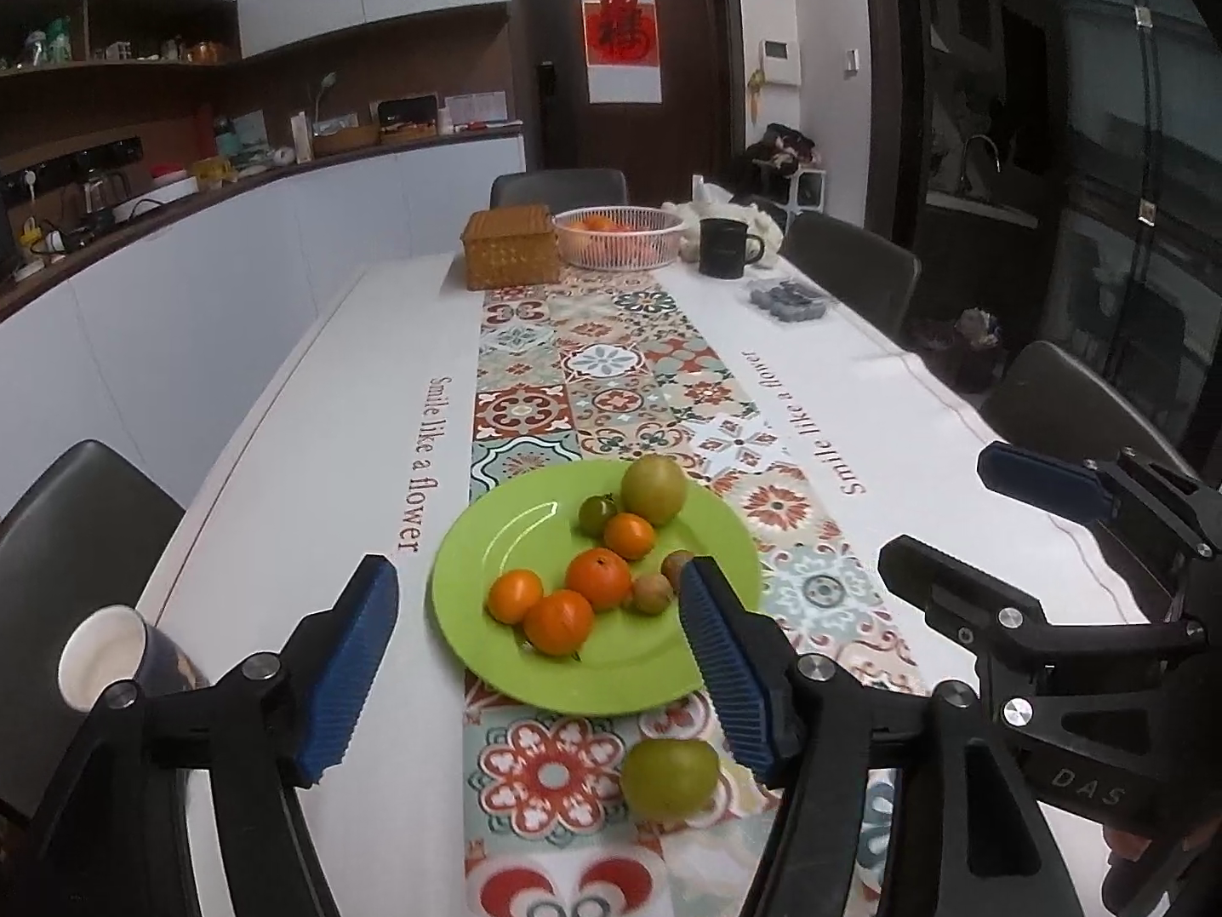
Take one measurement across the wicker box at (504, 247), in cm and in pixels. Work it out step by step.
Physical size ≈ 15.1 cm
Endpoints: (465, 251), (555, 242)
Apparent size = sqrt((555 - 465)^2 + (251 - 242)^2) = 90 px
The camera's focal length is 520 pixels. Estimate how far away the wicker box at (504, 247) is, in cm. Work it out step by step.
Depth = focal length * physical size / apparent size = 520 * 15.1 / 90 = 87.2 cm
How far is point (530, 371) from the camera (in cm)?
60.7
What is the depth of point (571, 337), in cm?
67.4
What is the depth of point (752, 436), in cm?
47.1
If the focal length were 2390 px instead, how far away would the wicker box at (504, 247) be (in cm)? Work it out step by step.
Depth = focal length * physical size / apparent size = 2390 * 15.1 / 90 = 401.0 cm
